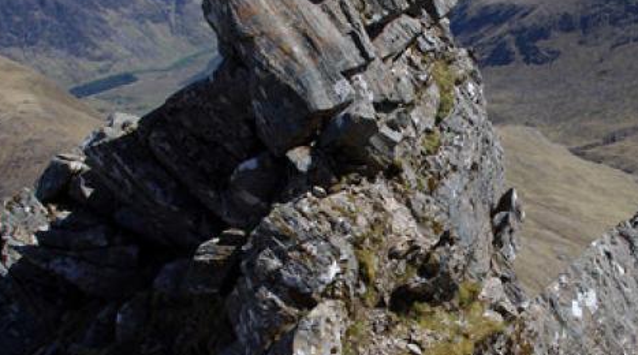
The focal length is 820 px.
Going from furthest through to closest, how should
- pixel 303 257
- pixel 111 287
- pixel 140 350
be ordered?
1. pixel 111 287
2. pixel 140 350
3. pixel 303 257

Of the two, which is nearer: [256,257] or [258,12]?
[256,257]

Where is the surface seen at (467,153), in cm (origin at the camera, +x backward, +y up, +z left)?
(-4038, 122, -743)

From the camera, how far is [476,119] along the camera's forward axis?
42.8 m

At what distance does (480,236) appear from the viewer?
40114 millimetres

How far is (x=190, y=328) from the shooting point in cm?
3143

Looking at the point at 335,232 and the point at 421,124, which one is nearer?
the point at 335,232

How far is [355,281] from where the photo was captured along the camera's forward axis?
2783cm

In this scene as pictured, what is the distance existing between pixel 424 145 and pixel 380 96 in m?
2.99

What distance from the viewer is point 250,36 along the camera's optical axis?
112ft

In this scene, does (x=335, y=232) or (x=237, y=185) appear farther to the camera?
(x=237, y=185)

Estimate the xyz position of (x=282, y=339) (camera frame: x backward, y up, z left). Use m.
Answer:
(-24.97, -4.93, 1.11)

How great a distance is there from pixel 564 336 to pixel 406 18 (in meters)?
20.5

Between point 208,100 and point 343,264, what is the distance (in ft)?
41.5

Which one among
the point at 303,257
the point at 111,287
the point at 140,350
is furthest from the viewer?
the point at 111,287

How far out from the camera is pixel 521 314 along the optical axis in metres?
28.1

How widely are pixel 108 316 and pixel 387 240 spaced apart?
1462cm

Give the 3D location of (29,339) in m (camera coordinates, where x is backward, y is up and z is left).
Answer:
(-40.47, -7.72, 13.60)

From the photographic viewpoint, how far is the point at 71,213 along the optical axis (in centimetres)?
4323

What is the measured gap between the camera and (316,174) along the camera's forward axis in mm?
32374

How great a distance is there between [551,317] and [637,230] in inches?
343

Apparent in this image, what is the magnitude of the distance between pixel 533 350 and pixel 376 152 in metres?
10.5

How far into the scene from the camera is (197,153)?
124ft
